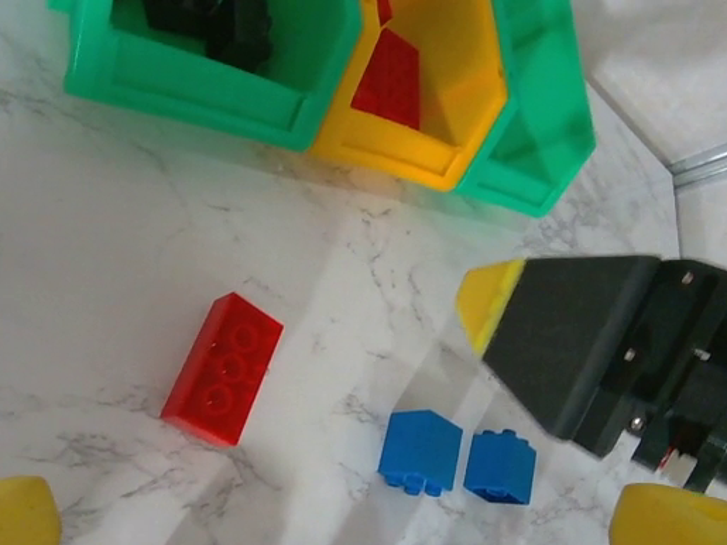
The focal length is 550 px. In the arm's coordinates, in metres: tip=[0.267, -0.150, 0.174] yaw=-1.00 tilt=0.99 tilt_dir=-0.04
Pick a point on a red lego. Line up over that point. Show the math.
Red lego: at (215, 388)
Where the gripper would land: (60, 485)
Offset right in the image ≈ 0.054 m
Offset up in the image ≈ 0.041 m
Image right, in the arm's axes = (cos(yaw), sin(yaw)) = (cos(-1.00), sin(-1.00)) = (0.540, -0.841)
Image up, in the arm's axes = (-sin(yaw), cos(yaw)) = (0.841, 0.540)
Move = offset right * image right + offset up * image up = 0.054 * (0.540, -0.841) + 0.041 * (0.841, 0.540) = (0.064, -0.023) m
Goal = tip + move = (0.267, -0.150) + (0.064, -0.023) = (0.331, -0.173) m
Distance to move = sqrt(0.064^2 + (-0.023)^2) = 0.068 m
Lined up before moving (within 0.02 m)? 0.068 >= 0.02, so no
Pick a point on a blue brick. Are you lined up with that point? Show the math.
Blue brick: at (419, 455)
Where the gripper would land: (60, 485)
Offset right in the image ≈ 0.177 m
Offset up in the image ≈ 0.016 m
Image right, in the arm's axes = (cos(yaw), sin(yaw)) = (cos(-1.00), sin(-1.00)) = (0.540, -0.841)
Image up, in the arm's axes = (-sin(yaw), cos(yaw)) = (0.841, 0.540)
Move = offset right * image right + offset up * image up = 0.177 * (0.540, -0.841) + 0.016 * (0.841, 0.540) = (0.109, -0.140) m
Goal = tip + move = (0.267, -0.150) + (0.109, -0.140) = (0.376, -0.290) m
Distance to move = sqrt(0.109^2 + (-0.140)^2) = 0.177 m
Lined up (within 0.02 m)? 0.177 >= 0.02, so no
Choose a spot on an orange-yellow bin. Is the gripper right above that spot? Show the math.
Orange-yellow bin: at (451, 31)
Where the gripper would land: (60, 485)
Offset right in the image ≈ 0.190 m
Offset up in the image ≈ 0.288 m
Image right, in the arm's axes = (cos(yaw), sin(yaw)) = (cos(-1.00), sin(-1.00)) = (0.540, -0.841)
Image up, in the arm's axes = (-sin(yaw), cos(yaw)) = (0.841, 0.540)
Move = offset right * image right + offset up * image up = 0.190 * (0.540, -0.841) + 0.288 * (0.841, 0.540) = (0.345, -0.004) m
Goal = tip + move = (0.267, -0.150) + (0.345, -0.004) = (0.612, -0.154) m
Distance to move = sqrt(0.345^2 + (-0.004)^2) = 0.345 m
Lined up (within 0.02 m)? 0.345 >= 0.02, so no
